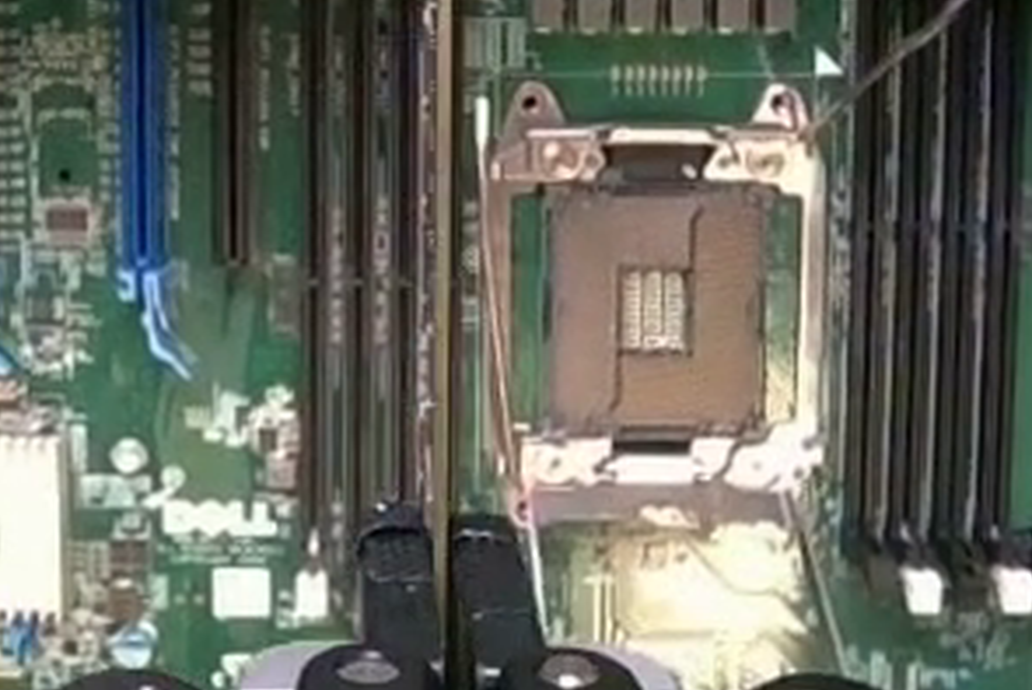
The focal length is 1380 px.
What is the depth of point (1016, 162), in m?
0.305
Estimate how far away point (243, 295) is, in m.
0.318
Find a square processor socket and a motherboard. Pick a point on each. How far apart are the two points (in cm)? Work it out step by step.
Square processor socket: at (655, 274), depth: about 31.2 cm
Motherboard: at (267, 110), depth: about 31.4 cm
Difference across the image: about 9.6 cm
Depth difference = 31.4 - 31.2 = 0.2 cm
Distance = sqrt(difference across the image^2 + depth difference^2) = sqrt(9.6^2 + 0.2^2) = 9.6 cm
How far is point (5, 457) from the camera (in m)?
0.316
